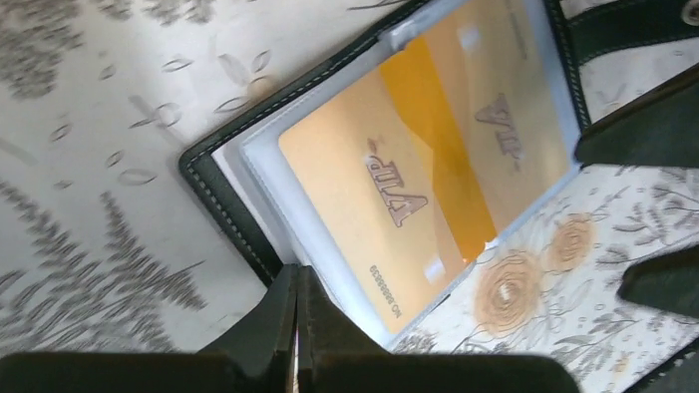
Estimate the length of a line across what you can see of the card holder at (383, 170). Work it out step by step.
True span: about 17.2 cm
Edges: (255, 272), (608, 3)
Span in the image = sqrt((608 - 255)^2 + (272 - 3)^2) = 444 px
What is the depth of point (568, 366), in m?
0.231
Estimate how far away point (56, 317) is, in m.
0.131
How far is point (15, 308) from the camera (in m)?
0.127
